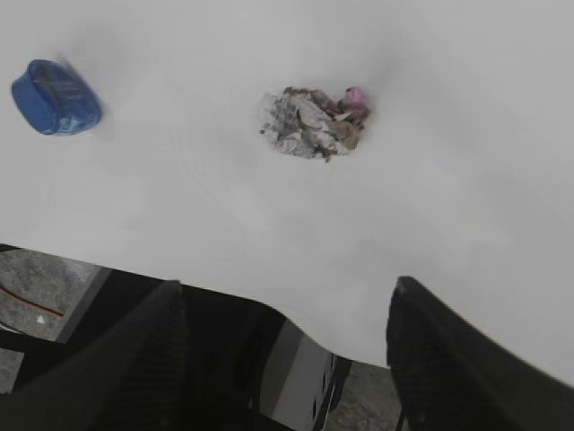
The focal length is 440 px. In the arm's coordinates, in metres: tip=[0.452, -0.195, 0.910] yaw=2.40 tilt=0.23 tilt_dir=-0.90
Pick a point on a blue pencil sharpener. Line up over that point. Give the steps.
Blue pencil sharpener: pixel (55, 101)
Going straight down, the gripper lands at: (333, 160)
Gap right in the image ≈ -0.136 m
Gap up in the image ≈ 0.030 m
Image right, in the arm's axes = (cos(yaw), sin(yaw)) = (cos(2.40), sin(2.40)) = (-0.737, 0.675)
Image up, in the arm's axes = (-sin(yaw), cos(yaw)) = (-0.675, -0.737)
Move = gap right × image right + gap up × image up = -0.136 × (-0.737, 0.675) + 0.030 × (-0.675, -0.737) = (0.080, -0.114) m
Goal = tip + move = (0.452, -0.195) + (0.080, -0.114) = (0.532, -0.309) m
Length of the move = √(0.080² + (-0.114)²) = 0.139 m
Lined up already (within 0.02 m)? 0.139 ≥ 0.02, so no
